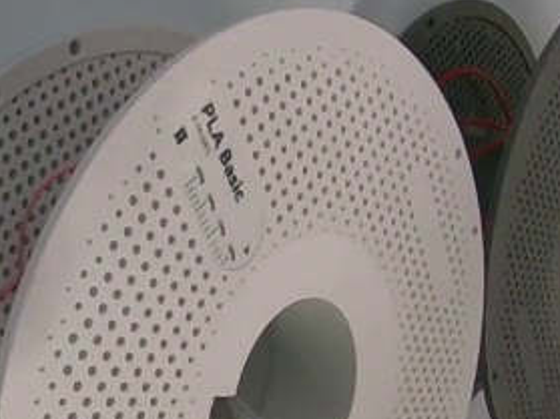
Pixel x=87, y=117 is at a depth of 24.7 centimetres.
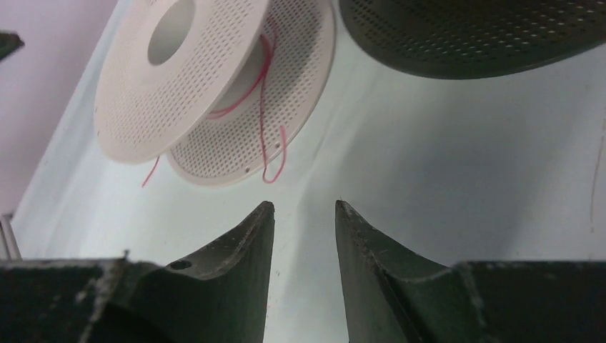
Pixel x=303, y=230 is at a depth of 18.5 centimetres.
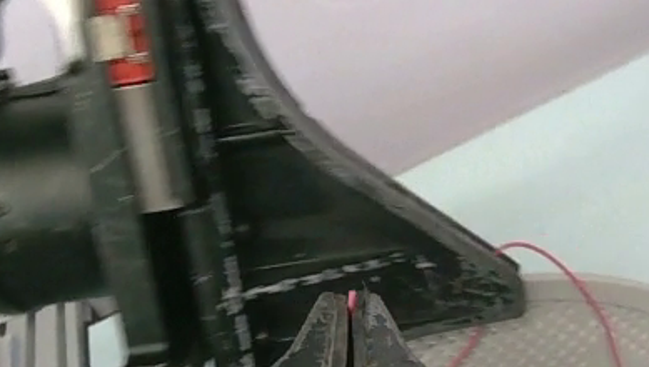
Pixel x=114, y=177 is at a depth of 16.0 centimetres.
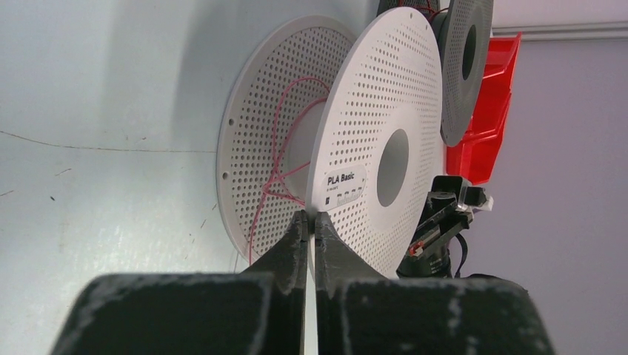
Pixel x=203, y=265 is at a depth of 18.2 centimetres.
